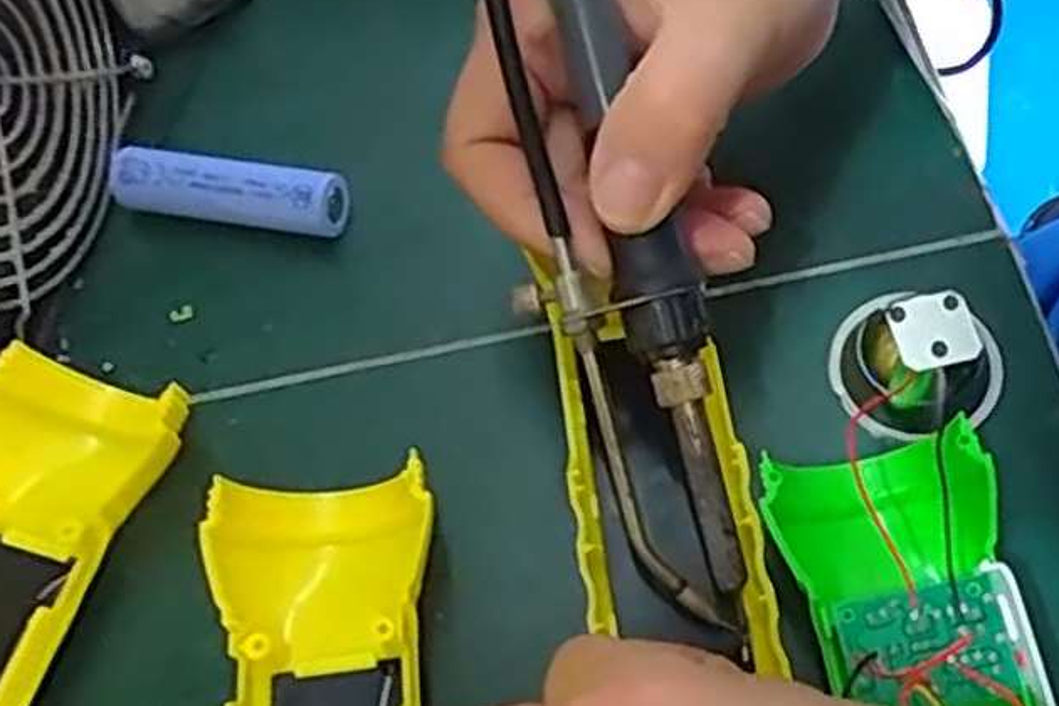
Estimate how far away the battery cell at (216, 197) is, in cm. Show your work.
Opposite edges: (109, 173), (350, 208)
Real size: about 7.0 cm
Apparent size = sqrt((350 - 109)^2 + (208 - 173)^2) = 244 px
Focal length: about 1070 px
Depth = focal length * real size / apparent size = 1070 * 7.0 / 244 = 30.7 cm
